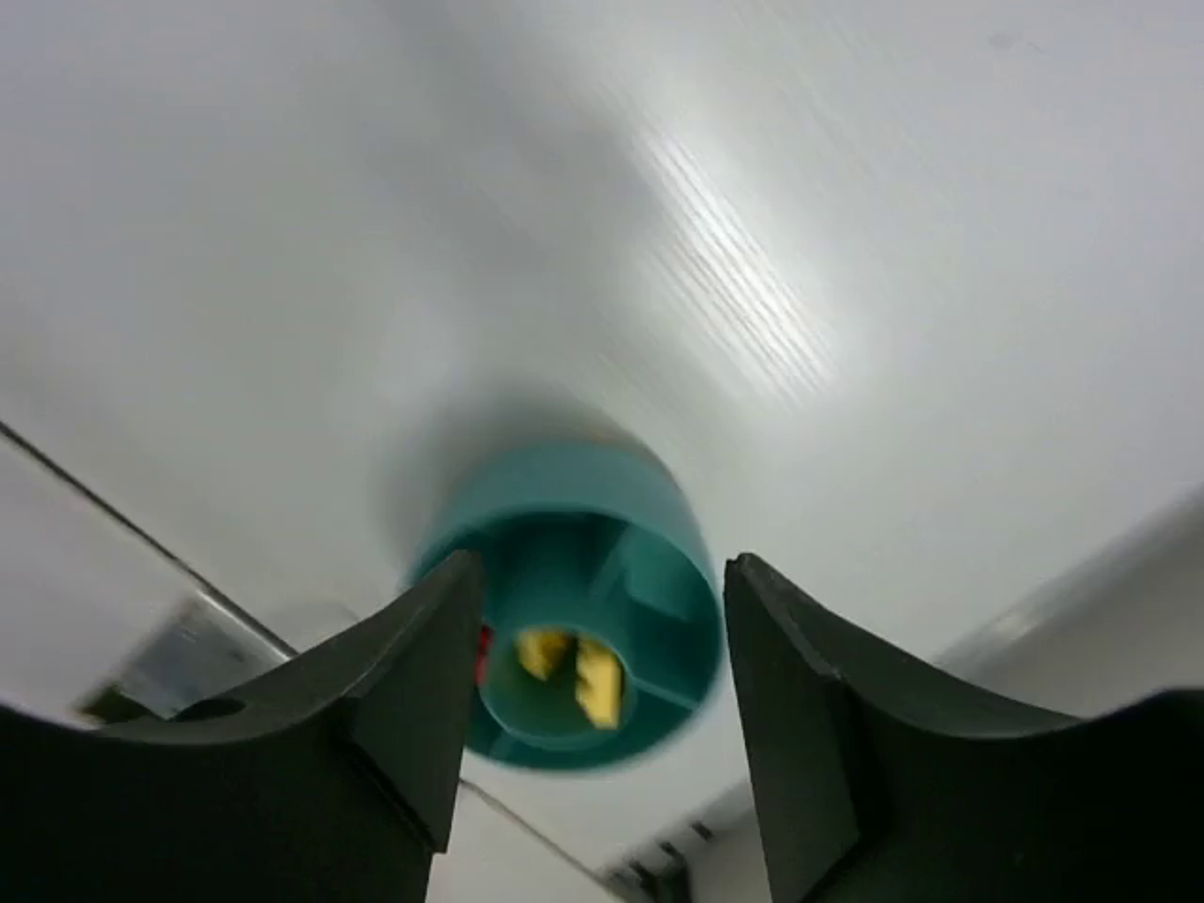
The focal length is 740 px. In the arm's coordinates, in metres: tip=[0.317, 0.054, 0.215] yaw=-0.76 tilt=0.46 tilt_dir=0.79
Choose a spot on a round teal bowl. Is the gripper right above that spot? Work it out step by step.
Round teal bowl: at (584, 531)
Where the gripper would land: (599, 321)
Error right in the image: about -0.009 m
Error up in the image: about -0.097 m
Image right, in the arm's axes = (cos(yaw), sin(yaw)) = (cos(-0.76), sin(-0.76)) = (0.725, -0.689)
Image up, in the arm's axes = (-sin(yaw), cos(yaw)) = (0.689, 0.725)
Move = error right * image right + error up * image up = -0.009 * (0.725, -0.689) + (-0.097) * (0.689, 0.725) = (-0.073, -0.064) m
Target = tip + move = (0.317, 0.054) + (-0.073, -0.064) = (0.244, -0.010) m
Length of the move = sqrt((-0.073)^2 + (-0.064)^2) = 0.097 m
Lined up (within 0.02 m)? 0.097 >= 0.02, so no
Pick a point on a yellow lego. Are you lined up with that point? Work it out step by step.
Yellow lego: at (599, 672)
Where the gripper would land: (599, 321)
Error right in the image: about -0.002 m
Error up in the image: about -0.115 m
Image right, in the arm's axes = (cos(yaw), sin(yaw)) = (cos(-0.76), sin(-0.76)) = (0.725, -0.689)
Image up, in the arm's axes = (-sin(yaw), cos(yaw)) = (0.689, 0.725)
Move = error right * image right + error up * image up = -0.002 * (0.725, -0.689) + (-0.115) * (0.689, 0.725) = (-0.081, -0.082) m
Target = tip + move = (0.317, 0.054) + (-0.081, -0.082) = (0.236, -0.028) m
Length of the move = sqrt((-0.081)^2 + (-0.082)^2) = 0.115 m
Lined up (within 0.02 m)? 0.115 >= 0.02, so no
